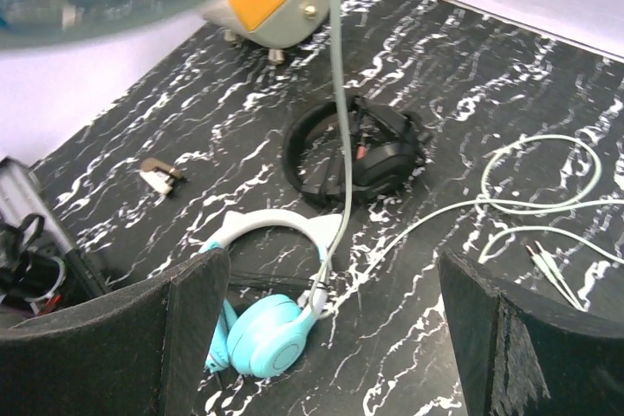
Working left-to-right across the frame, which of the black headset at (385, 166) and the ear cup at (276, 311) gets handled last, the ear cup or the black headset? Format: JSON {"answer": "the black headset"}
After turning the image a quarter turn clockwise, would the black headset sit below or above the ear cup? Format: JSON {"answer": "below"}
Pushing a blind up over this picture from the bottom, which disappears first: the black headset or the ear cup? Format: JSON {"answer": "the ear cup"}
